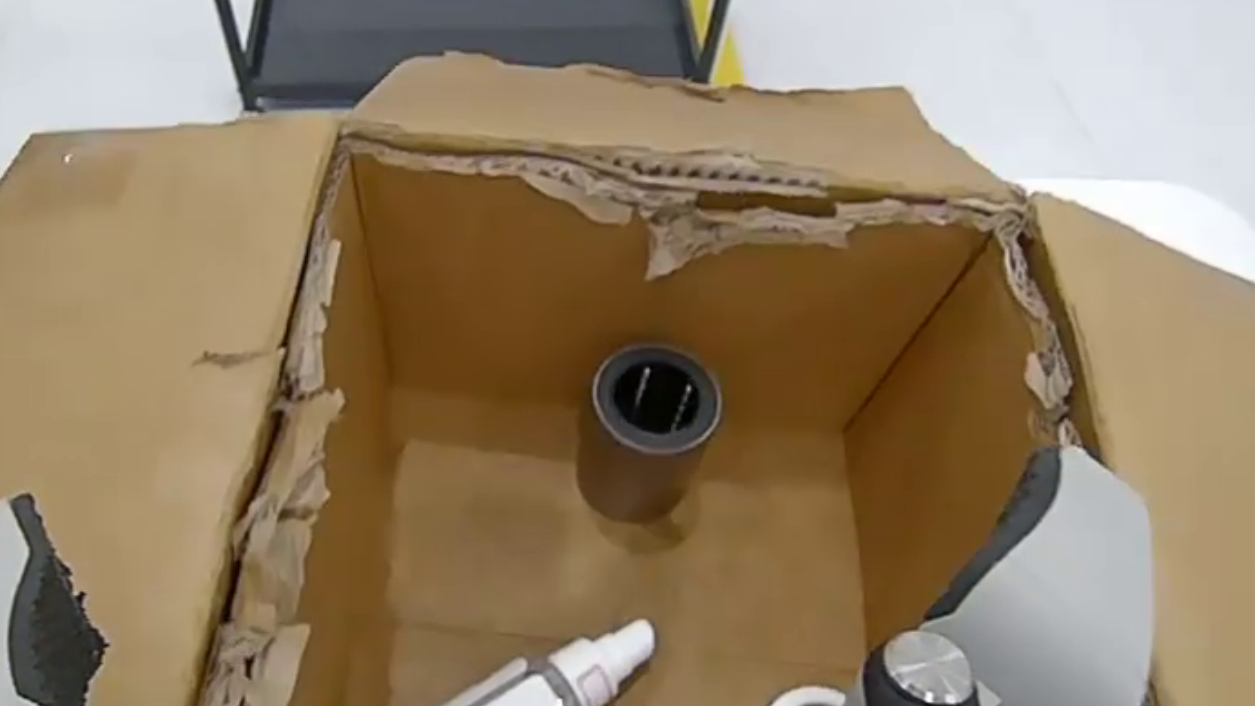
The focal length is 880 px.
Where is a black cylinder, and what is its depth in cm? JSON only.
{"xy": [651, 414], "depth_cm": 36.6}
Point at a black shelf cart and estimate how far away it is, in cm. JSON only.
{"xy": [330, 22], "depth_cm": 152.9}
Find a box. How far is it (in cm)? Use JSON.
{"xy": [282, 374], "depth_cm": 25.4}
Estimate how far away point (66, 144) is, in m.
0.301
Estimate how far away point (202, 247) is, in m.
0.264
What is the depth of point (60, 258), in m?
0.267
